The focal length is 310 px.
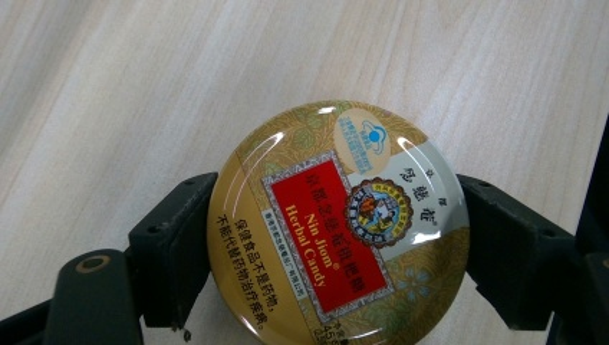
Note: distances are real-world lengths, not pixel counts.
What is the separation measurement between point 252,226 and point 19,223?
0.089 m

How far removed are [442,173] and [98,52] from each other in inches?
4.81

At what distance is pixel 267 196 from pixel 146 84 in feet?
0.229

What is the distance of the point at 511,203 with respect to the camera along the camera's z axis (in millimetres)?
76

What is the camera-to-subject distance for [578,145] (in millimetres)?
114

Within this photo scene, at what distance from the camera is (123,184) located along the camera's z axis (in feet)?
0.351

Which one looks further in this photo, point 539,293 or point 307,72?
point 307,72

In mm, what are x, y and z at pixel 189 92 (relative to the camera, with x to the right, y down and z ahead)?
(-41, -29, 111)

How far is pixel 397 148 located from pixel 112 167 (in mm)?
95

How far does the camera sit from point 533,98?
0.115 meters

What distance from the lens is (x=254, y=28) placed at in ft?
0.375

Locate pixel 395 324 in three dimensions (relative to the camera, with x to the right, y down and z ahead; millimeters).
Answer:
(22, 36, 74)

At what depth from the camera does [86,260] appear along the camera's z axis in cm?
6.3

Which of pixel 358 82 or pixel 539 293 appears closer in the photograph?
pixel 539 293

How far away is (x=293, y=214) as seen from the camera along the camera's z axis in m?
0.075

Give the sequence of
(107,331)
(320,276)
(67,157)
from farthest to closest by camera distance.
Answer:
(67,157) → (320,276) → (107,331)

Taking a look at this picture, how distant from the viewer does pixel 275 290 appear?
2.93 inches
